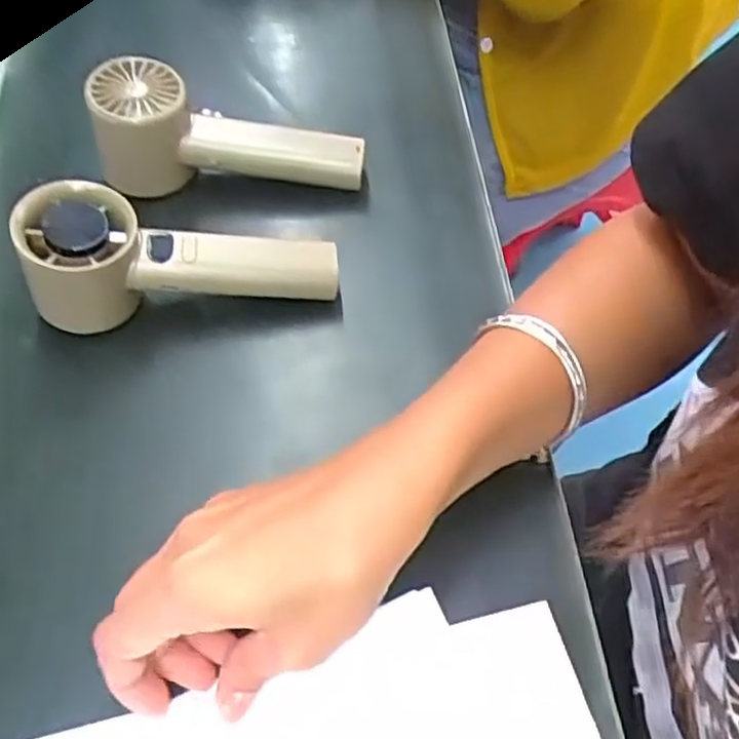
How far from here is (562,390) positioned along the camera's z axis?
1.026 ft

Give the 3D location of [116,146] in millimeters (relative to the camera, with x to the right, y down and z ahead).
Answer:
(-143, -126, 425)

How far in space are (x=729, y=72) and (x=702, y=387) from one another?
13.3 cm

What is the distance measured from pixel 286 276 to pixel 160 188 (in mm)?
111

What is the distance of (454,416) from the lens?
0.297 meters

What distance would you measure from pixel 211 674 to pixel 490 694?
0.114m

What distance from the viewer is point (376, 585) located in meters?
0.266

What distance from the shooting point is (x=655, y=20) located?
2.261ft

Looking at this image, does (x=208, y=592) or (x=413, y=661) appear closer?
(x=208, y=592)

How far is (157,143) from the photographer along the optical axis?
42.2 cm

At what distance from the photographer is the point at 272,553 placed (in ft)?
0.845

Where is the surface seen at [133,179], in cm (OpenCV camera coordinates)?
(-13.9, -11.3, 44.4)

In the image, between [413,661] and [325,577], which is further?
[413,661]

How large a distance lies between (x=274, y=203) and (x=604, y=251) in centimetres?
20.6

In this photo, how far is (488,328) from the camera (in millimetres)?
335

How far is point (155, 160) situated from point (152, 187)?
20 millimetres

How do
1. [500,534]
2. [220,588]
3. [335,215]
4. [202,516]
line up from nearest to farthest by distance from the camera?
[220,588], [202,516], [500,534], [335,215]

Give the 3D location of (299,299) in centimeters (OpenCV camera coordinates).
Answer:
(-3.8, -3.8, 40.4)

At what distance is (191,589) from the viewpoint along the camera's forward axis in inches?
10.25

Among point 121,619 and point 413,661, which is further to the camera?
point 413,661

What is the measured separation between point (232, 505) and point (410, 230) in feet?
0.715

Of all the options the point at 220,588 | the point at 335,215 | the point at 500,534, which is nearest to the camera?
the point at 220,588

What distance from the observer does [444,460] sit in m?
0.282
